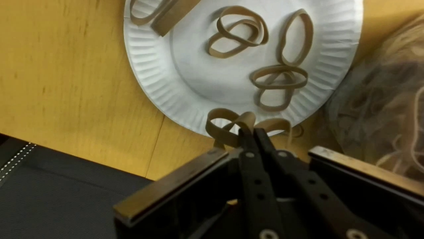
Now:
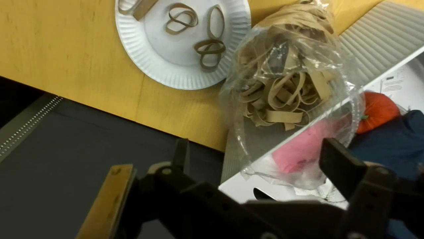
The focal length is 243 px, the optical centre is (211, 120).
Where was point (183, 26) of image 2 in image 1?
[238, 45]
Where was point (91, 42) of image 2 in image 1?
[81, 69]
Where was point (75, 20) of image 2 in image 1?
[55, 34]
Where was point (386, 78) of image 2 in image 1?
out of view
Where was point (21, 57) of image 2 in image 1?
out of view
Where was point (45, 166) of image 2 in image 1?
out of view
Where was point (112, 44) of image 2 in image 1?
[116, 72]
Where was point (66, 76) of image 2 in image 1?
[42, 117]
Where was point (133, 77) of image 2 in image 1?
[146, 120]
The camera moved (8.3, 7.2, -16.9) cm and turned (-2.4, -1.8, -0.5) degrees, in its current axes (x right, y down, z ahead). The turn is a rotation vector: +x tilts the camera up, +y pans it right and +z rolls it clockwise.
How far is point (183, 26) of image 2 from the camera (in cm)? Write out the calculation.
In image 1: (238, 45)
Lens distortion: small
With the camera's turn undone = (238, 45) rotated by (2.4, 1.8, 0.5) degrees = (247, 34)
Shift in x = 247 - 183 = 64 px
Pixels from centre = 247 - 211 = 36 px
Depth = (focal length * move right - pixels from centre * move ahead) / shift = (243 * 8.3 - 36 * (-16.9)) / 64 = (2016.9 - (-608.4)) / 64 = 2625.3 / 64 = 41.0 cm
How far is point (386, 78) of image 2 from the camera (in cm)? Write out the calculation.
In image 1: out of view, so can't triangulate
Depth by eye: about 43.2 cm
